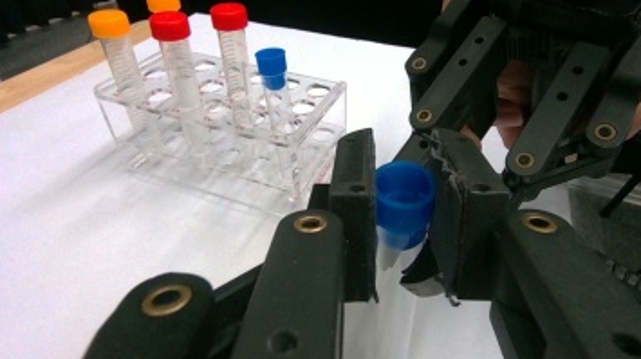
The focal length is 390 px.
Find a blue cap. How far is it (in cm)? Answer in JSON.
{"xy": [269, 56], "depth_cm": 21.1}
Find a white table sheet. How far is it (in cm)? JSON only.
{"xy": [92, 228], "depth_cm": 25.9}
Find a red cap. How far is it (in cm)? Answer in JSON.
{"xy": [168, 22], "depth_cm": 21.8}
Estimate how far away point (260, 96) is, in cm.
26.7
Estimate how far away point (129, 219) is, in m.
0.267
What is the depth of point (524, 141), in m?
0.114
